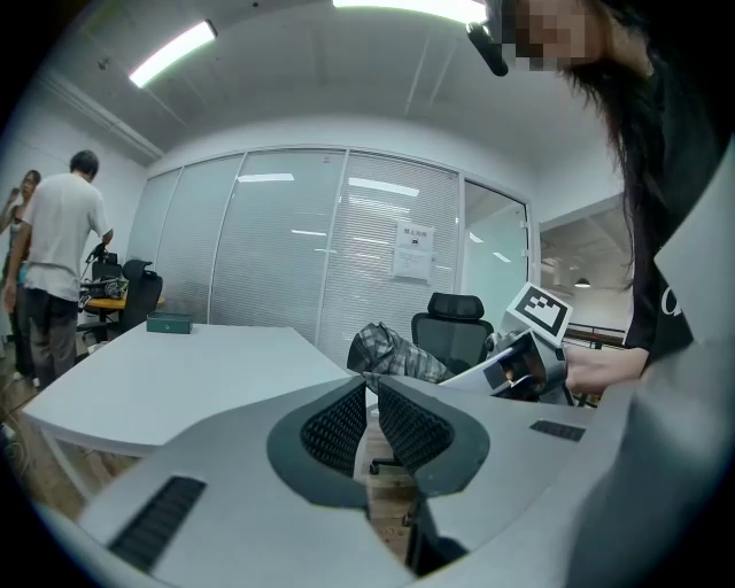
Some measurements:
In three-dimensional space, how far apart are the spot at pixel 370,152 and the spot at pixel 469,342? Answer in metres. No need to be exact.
Around 1.7 m.

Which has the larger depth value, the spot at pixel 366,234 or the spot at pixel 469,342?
The spot at pixel 366,234.

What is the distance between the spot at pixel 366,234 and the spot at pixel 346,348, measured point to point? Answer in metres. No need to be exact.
Around 0.9 m.

